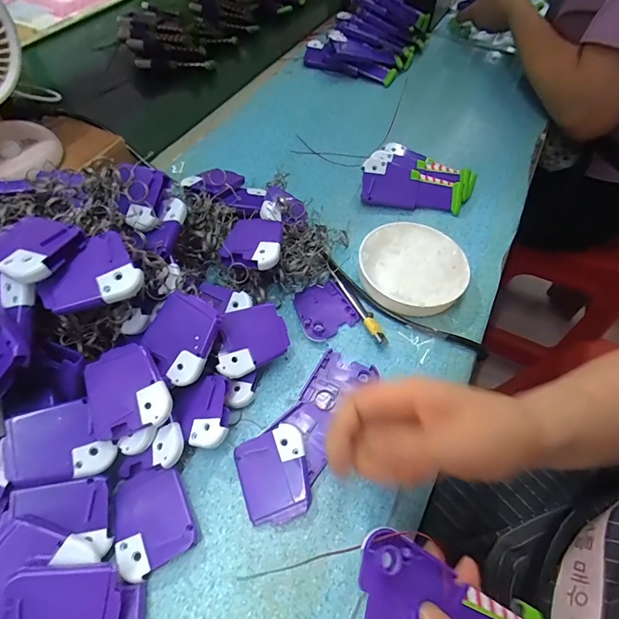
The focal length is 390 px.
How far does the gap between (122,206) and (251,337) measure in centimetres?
15.4

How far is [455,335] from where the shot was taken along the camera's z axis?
0.359 m

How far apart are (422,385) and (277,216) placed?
0.773 feet

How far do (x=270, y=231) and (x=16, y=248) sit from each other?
0.195m

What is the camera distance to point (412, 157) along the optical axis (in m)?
0.470

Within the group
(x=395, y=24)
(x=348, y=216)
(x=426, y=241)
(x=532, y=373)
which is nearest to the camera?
(x=426, y=241)

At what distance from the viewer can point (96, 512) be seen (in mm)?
256

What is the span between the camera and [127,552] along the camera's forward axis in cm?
25.5

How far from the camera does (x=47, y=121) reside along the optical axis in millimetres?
434

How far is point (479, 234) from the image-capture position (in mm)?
448

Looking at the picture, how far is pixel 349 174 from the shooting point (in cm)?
49.1

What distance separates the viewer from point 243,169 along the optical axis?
19.02 inches

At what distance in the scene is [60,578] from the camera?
0.729 feet

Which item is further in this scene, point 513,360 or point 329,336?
point 513,360

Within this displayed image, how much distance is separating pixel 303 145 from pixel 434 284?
27.3cm

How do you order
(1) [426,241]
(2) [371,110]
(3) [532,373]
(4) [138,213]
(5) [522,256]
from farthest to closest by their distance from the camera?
(3) [532,373] → (5) [522,256] → (2) [371,110] → (1) [426,241] → (4) [138,213]

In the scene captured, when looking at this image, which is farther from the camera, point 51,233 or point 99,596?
point 51,233

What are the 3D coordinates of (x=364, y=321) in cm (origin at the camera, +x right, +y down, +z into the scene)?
(5.1, 1.1, 35.9)

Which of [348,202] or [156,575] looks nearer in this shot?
[156,575]

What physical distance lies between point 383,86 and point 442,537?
61.7 centimetres

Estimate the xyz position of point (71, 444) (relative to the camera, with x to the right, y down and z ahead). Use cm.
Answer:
(-16.1, 9.2, 26.2)

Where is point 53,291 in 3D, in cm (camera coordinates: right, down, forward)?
(-17.0, -1.2, 25.8)

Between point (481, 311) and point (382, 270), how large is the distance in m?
0.106
